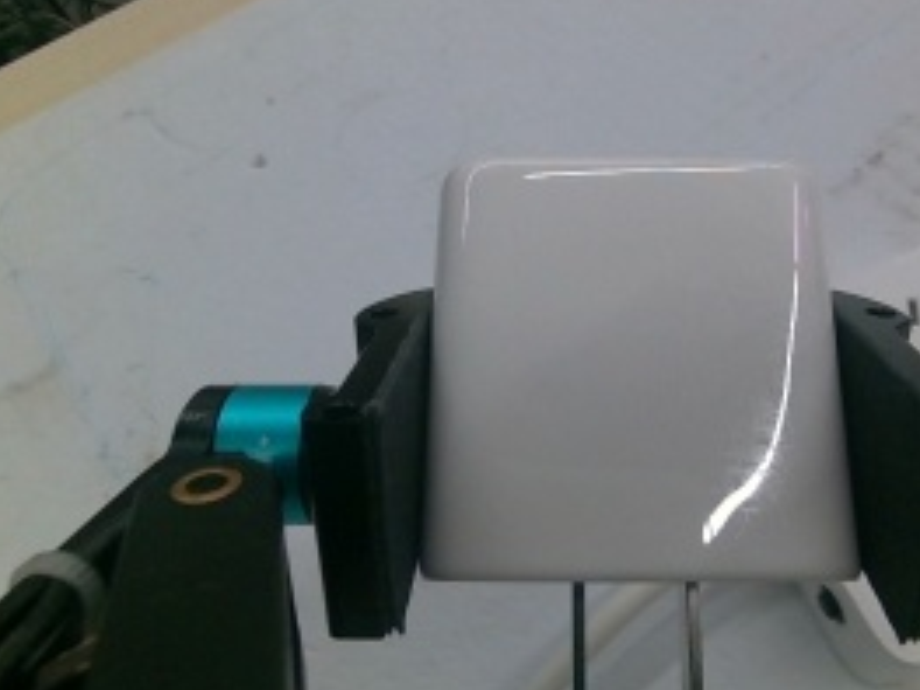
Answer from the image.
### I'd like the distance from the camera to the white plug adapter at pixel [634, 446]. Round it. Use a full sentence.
The z-distance from the camera to the white plug adapter at pixel [634, 446] is 7 centimeters.

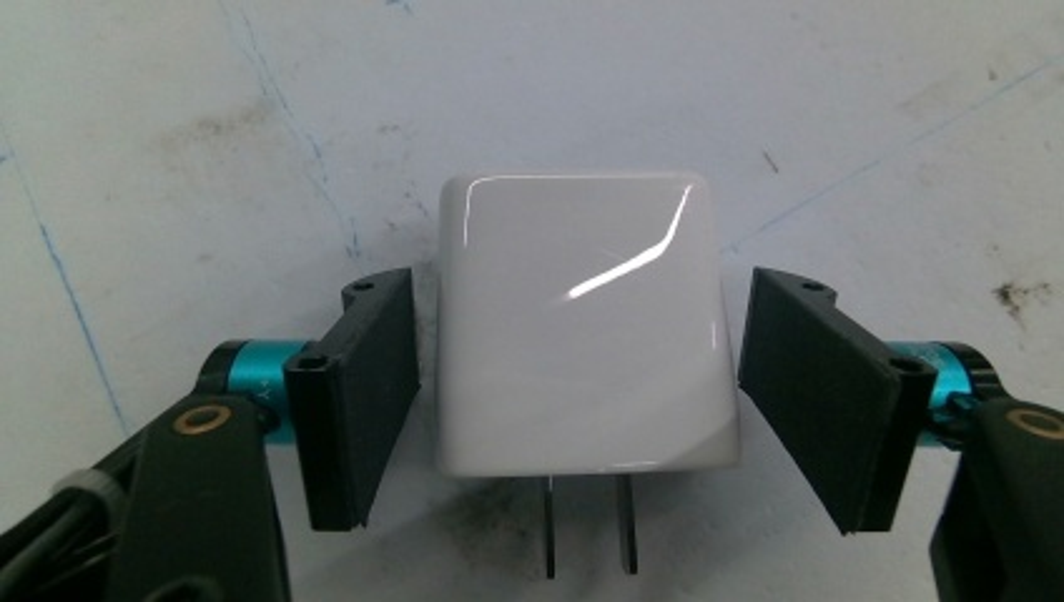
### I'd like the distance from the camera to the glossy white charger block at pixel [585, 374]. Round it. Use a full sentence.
The z-distance from the camera to the glossy white charger block at pixel [585, 374] is 7 centimeters.

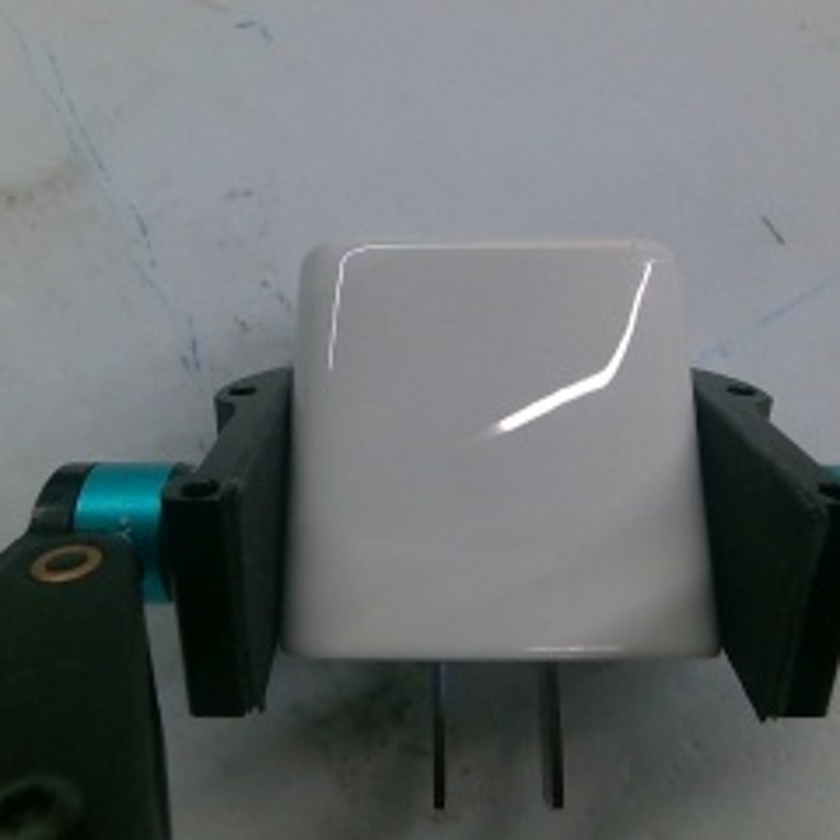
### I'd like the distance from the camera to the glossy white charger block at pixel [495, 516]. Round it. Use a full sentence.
The z-distance from the camera to the glossy white charger block at pixel [495, 516] is 7 centimeters.

